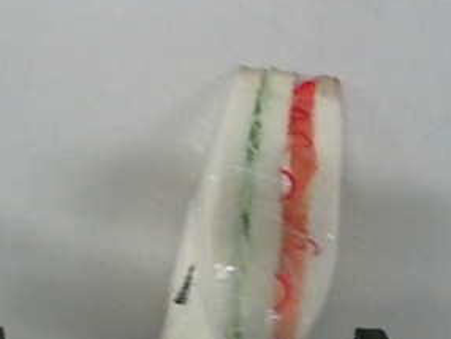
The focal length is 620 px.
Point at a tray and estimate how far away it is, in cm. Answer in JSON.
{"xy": [5, 72], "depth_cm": 27.4}
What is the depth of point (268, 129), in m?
0.24
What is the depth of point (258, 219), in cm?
23.2
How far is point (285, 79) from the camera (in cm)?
26.8
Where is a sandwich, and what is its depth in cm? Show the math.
Position in the image: (266, 230)
Edges: (180, 241), (331, 277)
Apparent size = sqrt((331 - 180)^2 + (277 - 241)^2) = 155 px
Actual size ≈ 6.1 cm
Depth = focal length * actual size / apparent size = 620 * 6.1 / 155 = 24.4 cm
